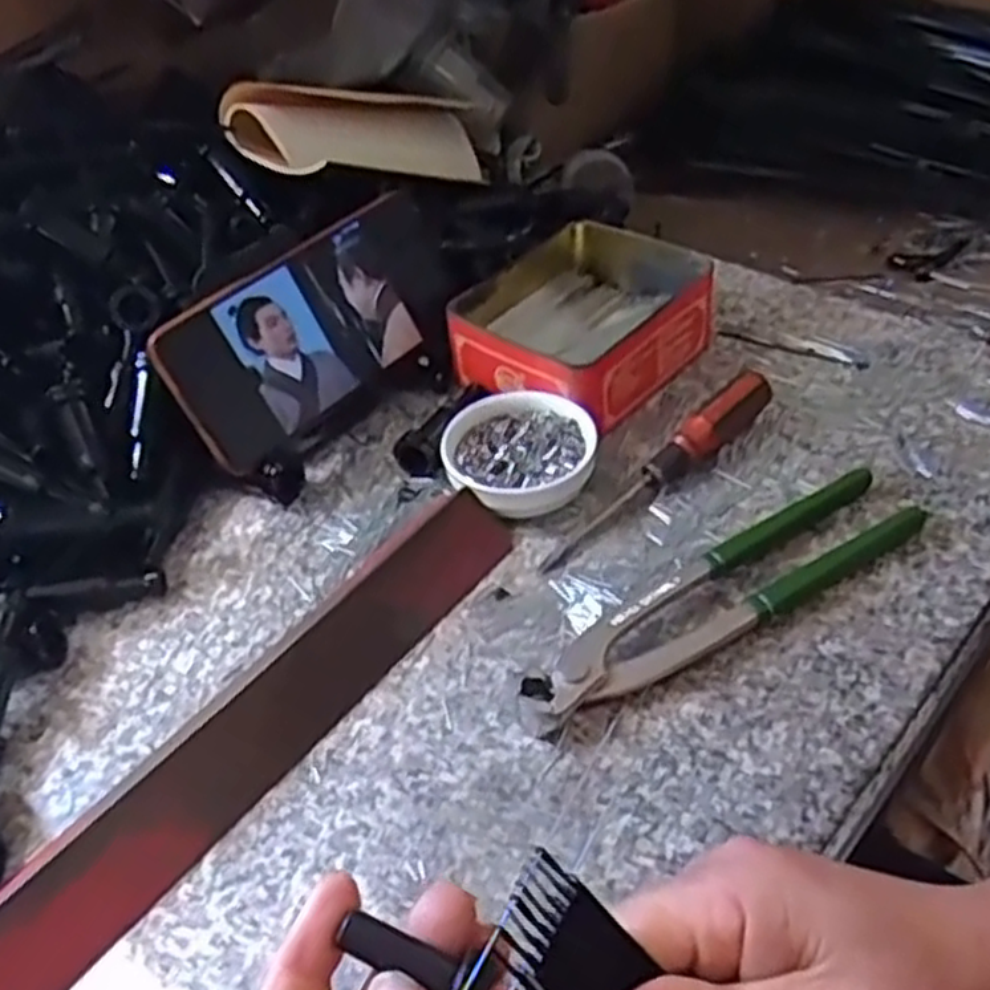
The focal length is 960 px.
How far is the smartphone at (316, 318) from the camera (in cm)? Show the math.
Opposite edges: (181, 408), (442, 263)
True size across the line of sight ≈ 15.2 cm
Size in pixels = √((442 − 181)² + (408 − 263)²) = 299 px
Depth = focal length × true size ÷ size in pixels = 960 × 15.2 ÷ 299 = 48.8 cm
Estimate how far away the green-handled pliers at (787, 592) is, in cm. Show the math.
Opposite edges: (533, 715), (915, 507)
True size across the line of sight ≈ 18.1 cm
Size in pixels = √((915 − 533)² + (715 − 507)²) = 435 px
Depth = focal length × true size ÷ size in pixels = 960 × 18.1 ÷ 435 = 39.9 cm
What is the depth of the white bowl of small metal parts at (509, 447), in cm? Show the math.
Opposite edges: (440, 453), (596, 453)
True size across the line of sight ≈ 7.5 cm
Size in pixels = 596 − 440 = 156 px
Depth = focal length × true size ÷ size in pixels = 960 × 7.5 ÷ 156 = 46.2 cm
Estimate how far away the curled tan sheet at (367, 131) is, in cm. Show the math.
Opposite edges: (218, 122), (472, 143)
True size across the line of sight ≈ 16.5 cm
Size in pixels = √((472 − 218)² + (143 − 122)²) = 255 px
Depth = focal length × true size ÷ size in pixels = 960 × 16.5 ÷ 255 = 62.1 cm
